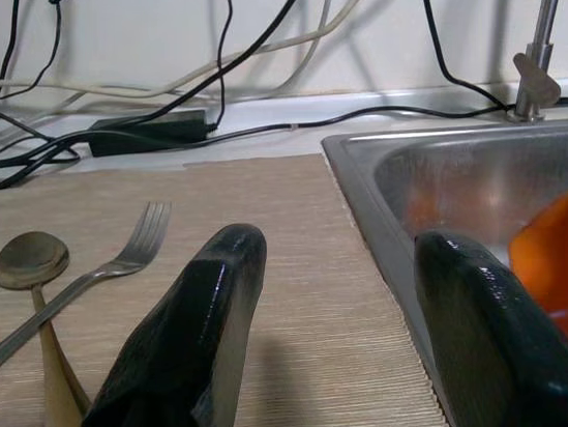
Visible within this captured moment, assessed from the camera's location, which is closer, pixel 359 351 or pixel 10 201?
pixel 359 351

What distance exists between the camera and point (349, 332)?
197 mm

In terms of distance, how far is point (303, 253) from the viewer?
0.873 feet

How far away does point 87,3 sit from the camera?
0.47 meters

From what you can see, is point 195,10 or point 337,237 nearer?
point 337,237

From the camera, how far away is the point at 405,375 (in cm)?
17.0

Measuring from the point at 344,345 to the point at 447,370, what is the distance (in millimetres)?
108

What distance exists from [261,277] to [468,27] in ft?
1.75

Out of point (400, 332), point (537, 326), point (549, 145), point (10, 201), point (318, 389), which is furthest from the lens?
point (549, 145)

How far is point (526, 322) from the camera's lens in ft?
0.20

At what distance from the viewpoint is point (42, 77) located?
50.7 centimetres

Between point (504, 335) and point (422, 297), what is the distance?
3.5 cm

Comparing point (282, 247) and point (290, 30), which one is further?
point (290, 30)

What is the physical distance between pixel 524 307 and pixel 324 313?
0.15 m

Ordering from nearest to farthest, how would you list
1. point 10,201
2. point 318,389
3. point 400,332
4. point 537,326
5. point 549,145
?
point 537,326 < point 318,389 < point 400,332 < point 10,201 < point 549,145

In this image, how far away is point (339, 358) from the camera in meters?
0.18

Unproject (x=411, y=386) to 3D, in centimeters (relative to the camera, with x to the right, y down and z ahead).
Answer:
(5.1, 6.9, 16.5)

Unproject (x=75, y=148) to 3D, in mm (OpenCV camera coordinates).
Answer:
(-238, -74, 483)

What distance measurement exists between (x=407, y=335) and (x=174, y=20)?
1.464 ft

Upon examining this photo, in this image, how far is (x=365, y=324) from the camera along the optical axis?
0.20 meters

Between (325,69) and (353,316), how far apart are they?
401mm

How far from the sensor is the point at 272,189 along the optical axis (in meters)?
0.36

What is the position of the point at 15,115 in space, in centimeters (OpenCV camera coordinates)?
(-32.7, -11.9, 51.7)
